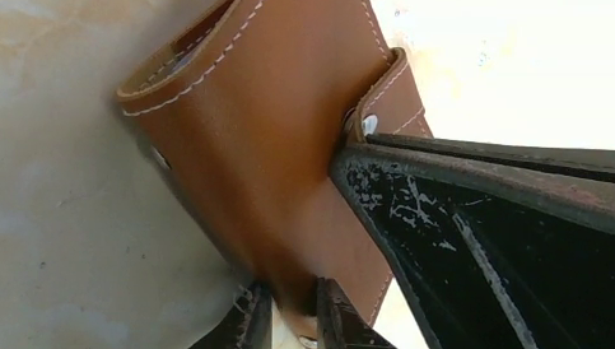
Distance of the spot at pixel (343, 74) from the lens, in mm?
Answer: 144 millimetres
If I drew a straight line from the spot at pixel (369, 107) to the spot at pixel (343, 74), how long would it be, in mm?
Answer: 12 millimetres
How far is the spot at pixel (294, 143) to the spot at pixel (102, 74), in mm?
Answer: 46 millimetres
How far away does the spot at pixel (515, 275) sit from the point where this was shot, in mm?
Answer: 116 millimetres
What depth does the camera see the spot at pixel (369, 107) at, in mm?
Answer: 148 millimetres
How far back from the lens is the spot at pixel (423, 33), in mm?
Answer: 200 millimetres
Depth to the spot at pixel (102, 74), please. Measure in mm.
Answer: 111 millimetres
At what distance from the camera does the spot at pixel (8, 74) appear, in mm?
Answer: 97 millimetres
